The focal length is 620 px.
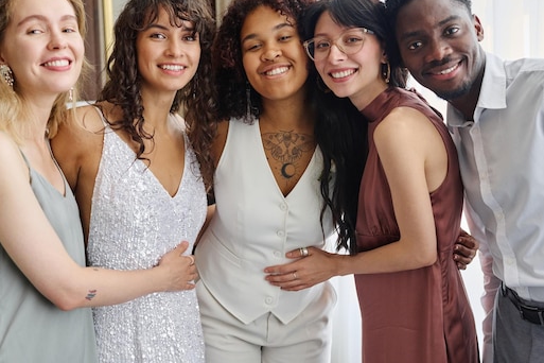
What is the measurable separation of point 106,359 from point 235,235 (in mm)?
515

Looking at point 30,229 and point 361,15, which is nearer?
point 30,229

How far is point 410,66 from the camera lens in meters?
1.53

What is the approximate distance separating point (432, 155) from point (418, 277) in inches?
13.3

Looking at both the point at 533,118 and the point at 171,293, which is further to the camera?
the point at 171,293

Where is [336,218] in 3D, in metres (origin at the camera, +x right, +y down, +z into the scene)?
(0.19, 0.11, 1.86)

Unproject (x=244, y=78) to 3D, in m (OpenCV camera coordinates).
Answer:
(-0.09, -0.33, 1.97)

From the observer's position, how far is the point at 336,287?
9.70 feet

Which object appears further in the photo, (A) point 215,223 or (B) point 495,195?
(A) point 215,223

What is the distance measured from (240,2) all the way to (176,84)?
0.41m

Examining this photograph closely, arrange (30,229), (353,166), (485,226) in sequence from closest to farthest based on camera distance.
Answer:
(30,229) → (485,226) → (353,166)

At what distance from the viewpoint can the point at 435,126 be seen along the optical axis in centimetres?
158

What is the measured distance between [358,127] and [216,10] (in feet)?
7.85

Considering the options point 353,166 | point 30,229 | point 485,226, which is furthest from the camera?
point 353,166

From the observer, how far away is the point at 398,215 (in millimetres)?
1566

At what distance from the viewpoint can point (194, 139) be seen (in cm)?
182

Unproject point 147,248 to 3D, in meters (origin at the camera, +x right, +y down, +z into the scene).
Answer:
(-0.32, 0.18, 1.61)

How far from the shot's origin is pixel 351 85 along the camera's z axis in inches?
66.8

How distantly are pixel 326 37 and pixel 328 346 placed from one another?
97 centimetres

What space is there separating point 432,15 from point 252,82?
0.60m

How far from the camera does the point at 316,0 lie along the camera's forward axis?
1.92 m

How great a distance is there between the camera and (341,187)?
1825 millimetres

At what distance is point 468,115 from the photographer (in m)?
1.53
